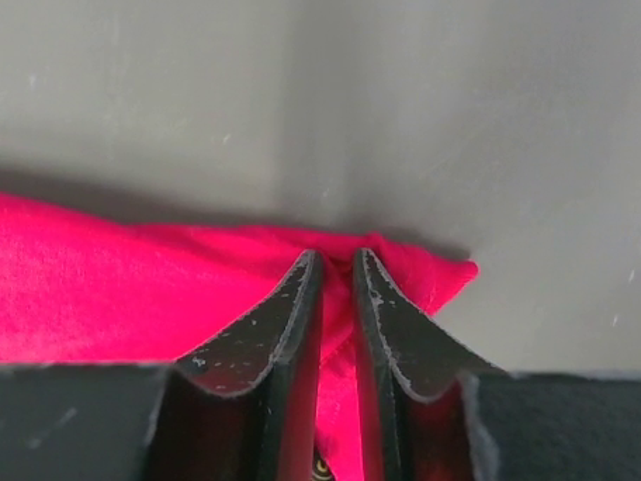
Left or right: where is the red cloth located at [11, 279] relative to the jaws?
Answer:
Left
